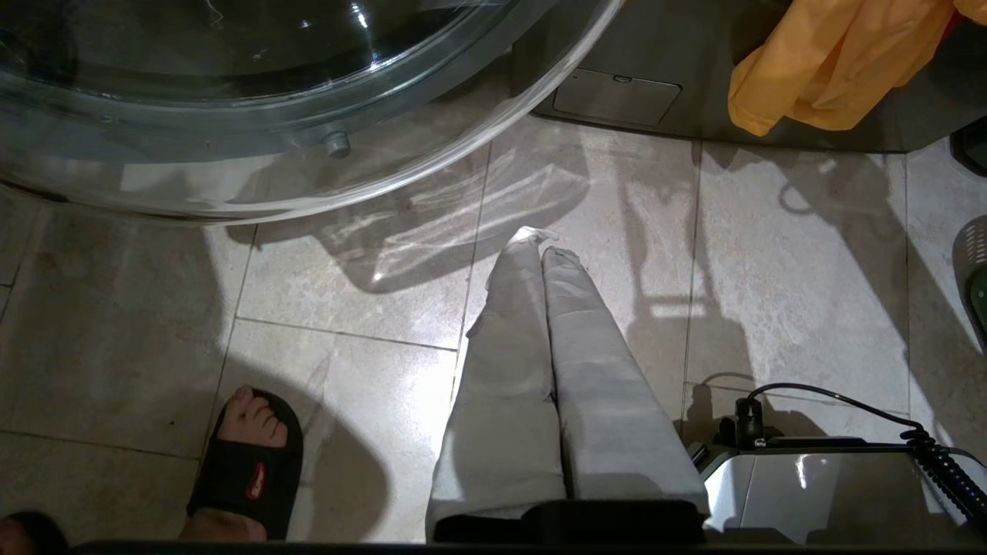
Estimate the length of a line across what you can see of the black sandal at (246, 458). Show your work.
Real size ≈ 12.5 cm
Endpoints: (207, 447), (300, 474)
Size in the image = √((300 − 207)² + (474 − 447)²) = 97 px
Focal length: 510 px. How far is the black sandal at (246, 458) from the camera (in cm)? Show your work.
Distance from the camera = focal length × real size ÷ size in the image = 510 × 12.5 ÷ 97 = 65.7 cm
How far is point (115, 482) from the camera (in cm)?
71.0
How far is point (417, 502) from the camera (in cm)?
70.2
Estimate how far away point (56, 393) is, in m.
0.73
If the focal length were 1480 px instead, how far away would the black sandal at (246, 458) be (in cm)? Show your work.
Distance from the camera = focal length × real size ÷ size in the image = 1480 × 12.5 ÷ 97 = 190.7 cm
